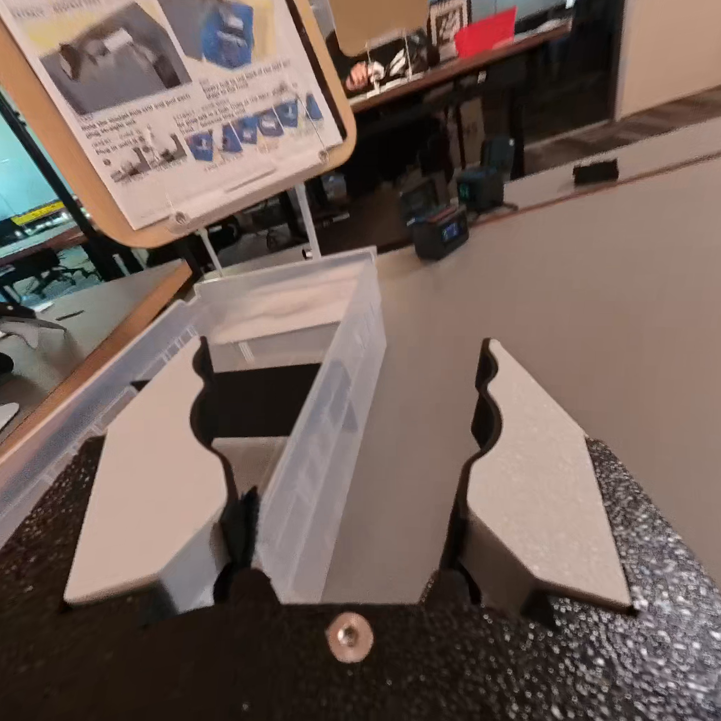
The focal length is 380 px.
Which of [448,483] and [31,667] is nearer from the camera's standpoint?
[31,667]

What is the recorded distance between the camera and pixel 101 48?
377 mm

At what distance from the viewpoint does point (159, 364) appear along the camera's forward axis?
35.1 cm

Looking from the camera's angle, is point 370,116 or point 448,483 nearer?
point 448,483

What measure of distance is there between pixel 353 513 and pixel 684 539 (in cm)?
17.9

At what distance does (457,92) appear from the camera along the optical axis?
1574 mm

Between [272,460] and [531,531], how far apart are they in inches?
10.73

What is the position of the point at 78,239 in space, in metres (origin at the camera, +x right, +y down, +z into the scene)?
(-1.361, -0.580, 1.808)

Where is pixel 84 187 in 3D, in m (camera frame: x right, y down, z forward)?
(-0.280, -0.174, 0.381)

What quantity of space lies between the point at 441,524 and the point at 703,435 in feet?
0.545

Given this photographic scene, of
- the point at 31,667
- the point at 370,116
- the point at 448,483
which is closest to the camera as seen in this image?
the point at 31,667

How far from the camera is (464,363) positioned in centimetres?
34.9

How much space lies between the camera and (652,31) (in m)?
3.248

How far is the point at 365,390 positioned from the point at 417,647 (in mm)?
276

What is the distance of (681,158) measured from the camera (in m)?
0.587

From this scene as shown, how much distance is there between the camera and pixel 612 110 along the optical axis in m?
3.511

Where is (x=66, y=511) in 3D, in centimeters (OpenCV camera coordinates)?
(-5.4, 2.8, 6.7)

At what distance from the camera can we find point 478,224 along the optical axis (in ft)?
1.994

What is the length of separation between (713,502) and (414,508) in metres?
0.158

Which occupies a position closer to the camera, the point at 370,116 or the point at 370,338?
the point at 370,338

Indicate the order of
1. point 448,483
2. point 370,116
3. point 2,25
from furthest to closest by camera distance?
point 370,116, point 2,25, point 448,483

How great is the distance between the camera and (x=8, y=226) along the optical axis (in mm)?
3924
